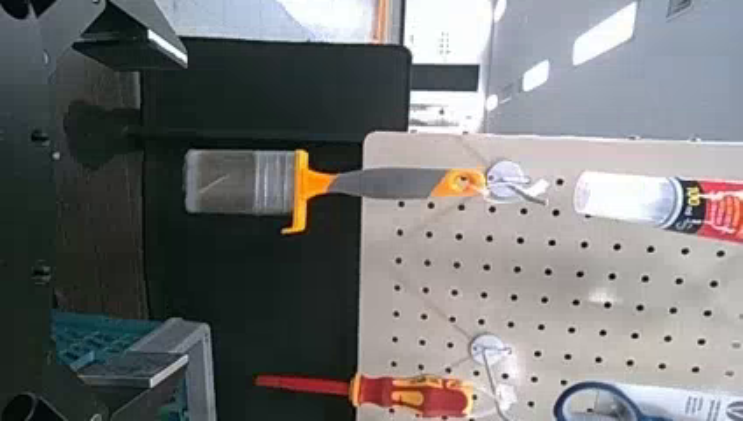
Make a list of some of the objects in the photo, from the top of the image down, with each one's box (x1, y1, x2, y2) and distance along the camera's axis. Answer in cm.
1. black panel: [142, 40, 410, 421], 43.6 cm
2. beige pegboard: [359, 133, 743, 421], 36.5 cm
3. red white tube: [573, 172, 743, 242], 24.0 cm
4. teal plastic crate: [51, 310, 188, 421], 28.6 cm
5. red yellow screwdriver: [256, 374, 473, 417], 30.4 cm

